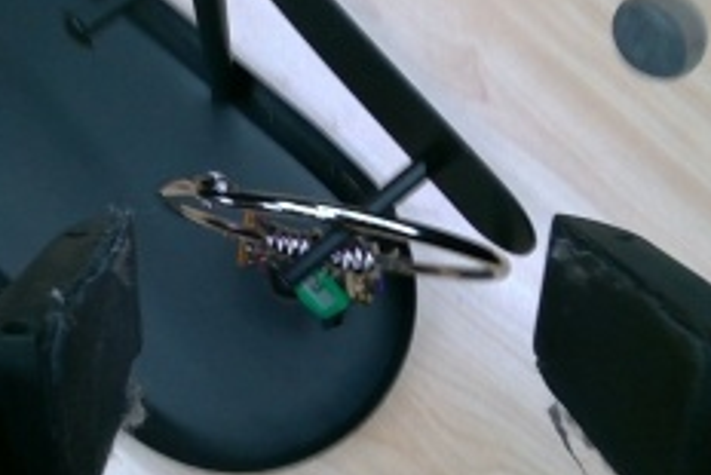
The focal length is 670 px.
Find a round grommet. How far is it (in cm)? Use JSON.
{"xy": [657, 35], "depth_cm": 34.8}
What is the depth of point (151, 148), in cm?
32.9
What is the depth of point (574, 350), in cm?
8.9
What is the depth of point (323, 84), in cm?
33.9
